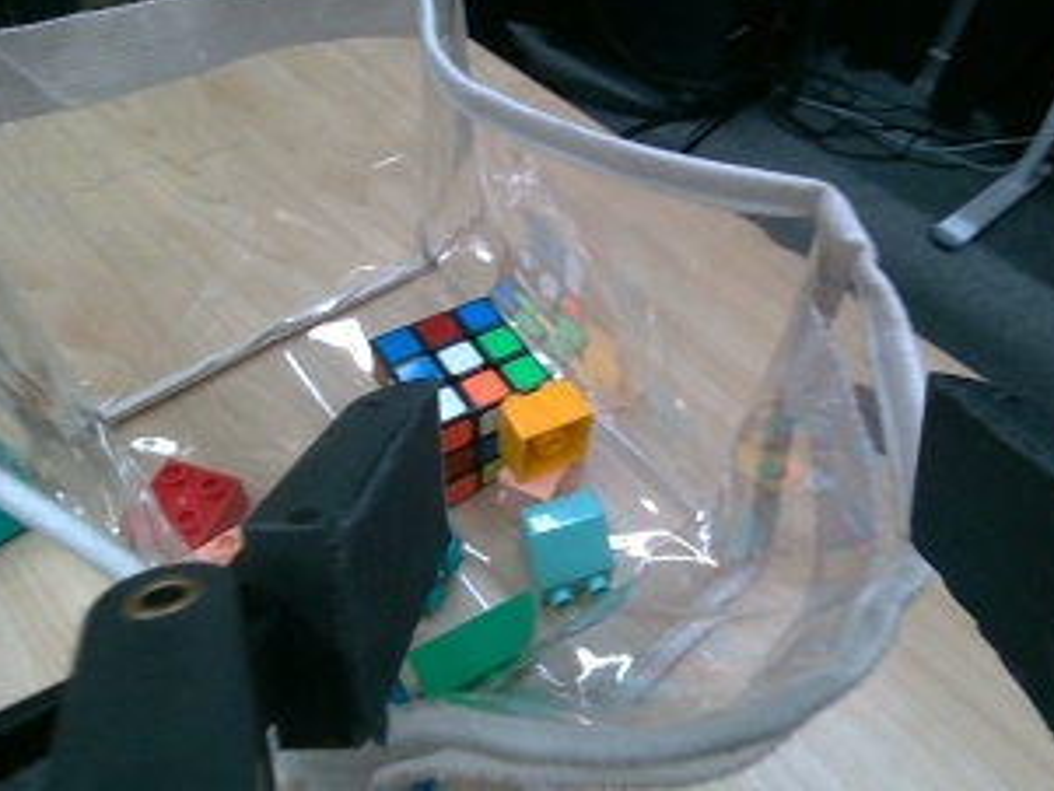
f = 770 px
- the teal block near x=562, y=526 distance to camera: 29.7cm
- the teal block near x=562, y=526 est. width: 3.3cm
